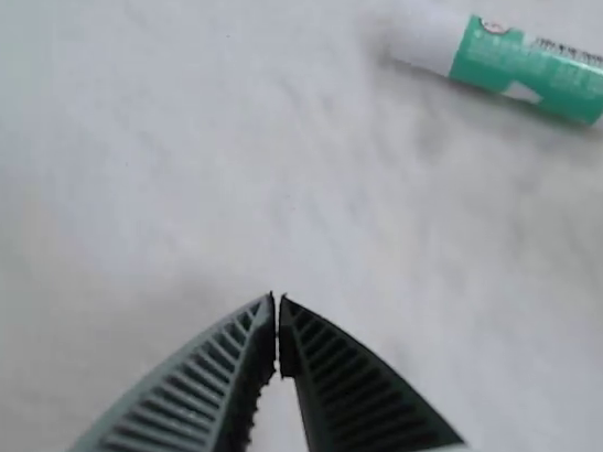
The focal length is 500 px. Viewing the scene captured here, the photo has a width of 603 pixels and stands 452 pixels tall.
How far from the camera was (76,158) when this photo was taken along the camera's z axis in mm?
199

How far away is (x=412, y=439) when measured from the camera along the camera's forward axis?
9.1 cm

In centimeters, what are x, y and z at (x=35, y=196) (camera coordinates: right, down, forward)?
(-10.5, -1.2, 19.7)

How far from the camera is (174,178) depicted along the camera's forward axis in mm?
197

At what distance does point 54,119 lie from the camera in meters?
0.202

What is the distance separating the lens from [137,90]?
0.663ft

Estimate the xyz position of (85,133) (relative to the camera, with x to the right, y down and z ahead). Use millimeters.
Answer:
(-87, -37, 200)

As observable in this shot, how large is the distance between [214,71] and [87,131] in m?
0.057

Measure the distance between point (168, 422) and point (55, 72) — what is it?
0.171 metres

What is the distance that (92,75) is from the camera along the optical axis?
20.5 cm

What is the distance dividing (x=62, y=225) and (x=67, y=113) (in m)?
0.047

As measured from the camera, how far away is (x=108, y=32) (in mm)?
208

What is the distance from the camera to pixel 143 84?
20.2cm

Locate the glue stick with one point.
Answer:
(519,66)

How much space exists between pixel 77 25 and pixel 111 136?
2.08 inches
